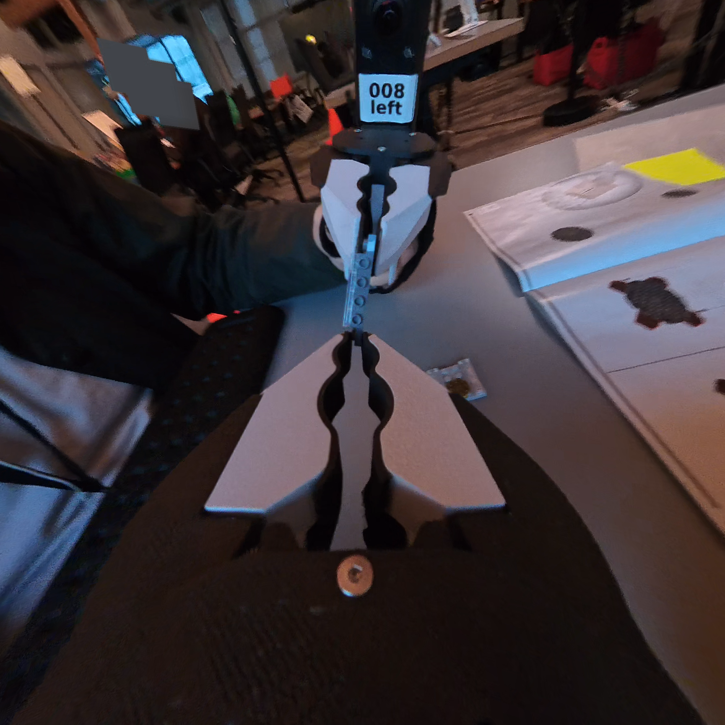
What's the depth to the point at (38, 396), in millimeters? It's 247 mm away.
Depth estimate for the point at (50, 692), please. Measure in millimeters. Maybe 42 mm.
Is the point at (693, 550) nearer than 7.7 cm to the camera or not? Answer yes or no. No.
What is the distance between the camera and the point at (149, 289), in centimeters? Roughly 35.6 cm from the viewpoint.
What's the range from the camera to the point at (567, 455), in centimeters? About 17.1 cm.
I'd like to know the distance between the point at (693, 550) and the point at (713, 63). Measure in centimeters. About 328.5 cm.
